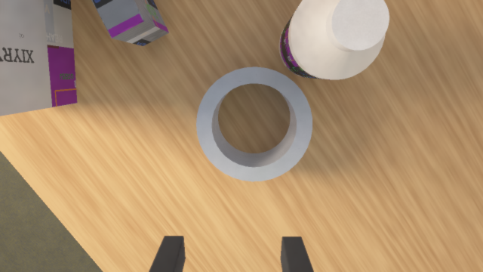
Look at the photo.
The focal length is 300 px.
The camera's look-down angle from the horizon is 78 deg.
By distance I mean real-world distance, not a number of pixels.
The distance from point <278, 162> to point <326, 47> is 0.121 m.
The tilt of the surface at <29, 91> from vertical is 0 deg.
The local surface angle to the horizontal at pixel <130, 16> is 0 deg.
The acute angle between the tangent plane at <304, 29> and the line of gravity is 33 deg.
